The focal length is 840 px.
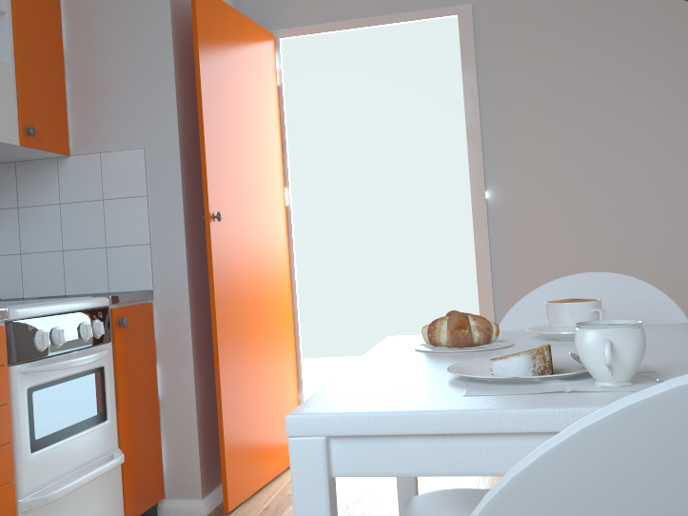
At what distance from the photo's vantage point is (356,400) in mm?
978

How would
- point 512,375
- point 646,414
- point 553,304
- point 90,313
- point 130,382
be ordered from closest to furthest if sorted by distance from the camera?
point 646,414, point 512,375, point 553,304, point 90,313, point 130,382

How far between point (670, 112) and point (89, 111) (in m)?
2.47

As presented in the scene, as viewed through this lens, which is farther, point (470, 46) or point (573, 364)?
point (470, 46)

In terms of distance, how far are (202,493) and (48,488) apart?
89 centimetres

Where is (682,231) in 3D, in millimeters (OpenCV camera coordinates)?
(1468, -115, 3744)

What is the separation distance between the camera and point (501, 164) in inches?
153

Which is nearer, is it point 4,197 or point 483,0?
point 4,197

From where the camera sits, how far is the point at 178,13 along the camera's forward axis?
328 centimetres

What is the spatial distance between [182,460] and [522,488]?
9.45 feet

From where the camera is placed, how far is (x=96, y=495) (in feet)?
8.80

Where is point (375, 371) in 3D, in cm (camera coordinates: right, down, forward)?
(4, 16, 121)

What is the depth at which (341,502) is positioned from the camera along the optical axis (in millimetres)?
3270

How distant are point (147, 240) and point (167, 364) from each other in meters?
0.48

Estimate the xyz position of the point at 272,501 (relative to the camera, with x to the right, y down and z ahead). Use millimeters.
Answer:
(-282, 958, 3333)

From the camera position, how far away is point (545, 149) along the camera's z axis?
151 inches

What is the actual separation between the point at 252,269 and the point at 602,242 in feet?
5.11

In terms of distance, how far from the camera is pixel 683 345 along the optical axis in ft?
4.25

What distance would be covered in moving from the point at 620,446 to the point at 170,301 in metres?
2.85

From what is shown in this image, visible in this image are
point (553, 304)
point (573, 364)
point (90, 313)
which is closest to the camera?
point (573, 364)

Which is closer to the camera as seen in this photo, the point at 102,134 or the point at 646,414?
the point at 646,414

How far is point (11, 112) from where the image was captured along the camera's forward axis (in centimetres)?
290

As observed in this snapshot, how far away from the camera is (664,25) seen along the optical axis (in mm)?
3745
